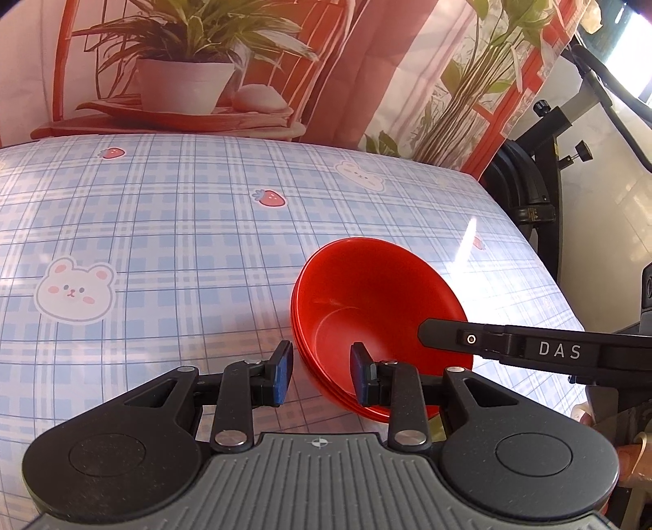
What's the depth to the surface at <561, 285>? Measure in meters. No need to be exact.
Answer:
About 0.81m
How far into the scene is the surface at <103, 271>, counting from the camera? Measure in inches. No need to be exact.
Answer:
About 7in
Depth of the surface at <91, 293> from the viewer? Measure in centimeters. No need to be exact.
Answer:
About 16cm
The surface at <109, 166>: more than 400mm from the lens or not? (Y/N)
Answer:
N
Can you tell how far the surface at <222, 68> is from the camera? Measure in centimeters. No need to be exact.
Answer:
About 34cm
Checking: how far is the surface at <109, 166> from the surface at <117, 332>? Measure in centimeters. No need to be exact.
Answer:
About 18cm
